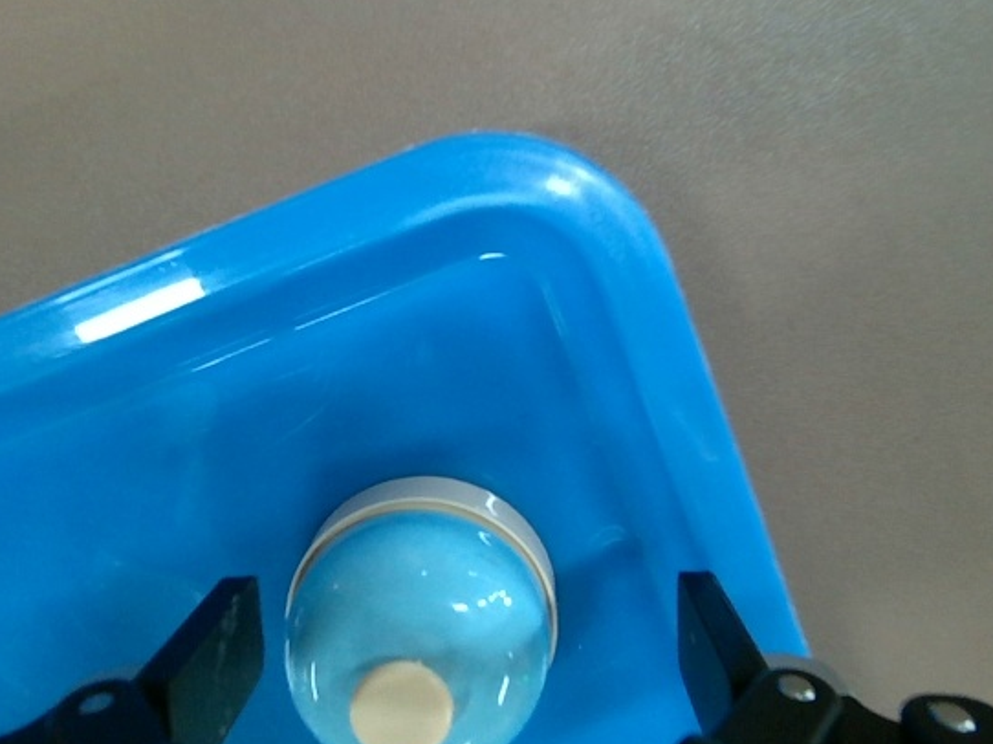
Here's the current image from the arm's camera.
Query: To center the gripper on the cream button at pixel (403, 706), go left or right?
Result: Left.
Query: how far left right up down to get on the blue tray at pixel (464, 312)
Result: Left: 0.1 cm, up: 6.3 cm.
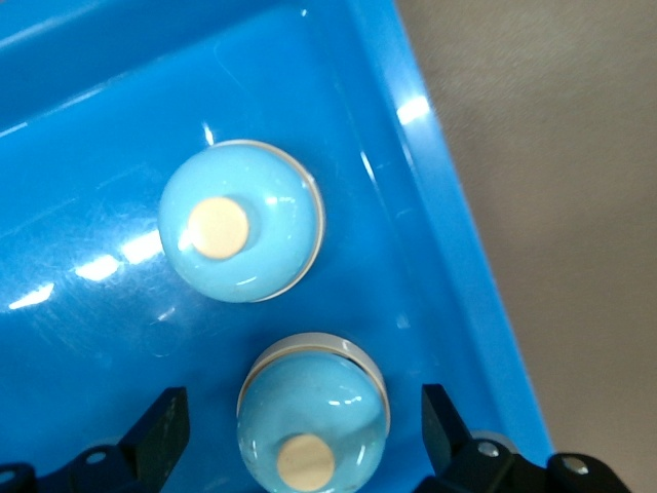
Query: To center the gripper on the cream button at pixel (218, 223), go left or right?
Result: Left.
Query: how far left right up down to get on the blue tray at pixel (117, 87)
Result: Left: 7.7 cm, up: 12.5 cm.
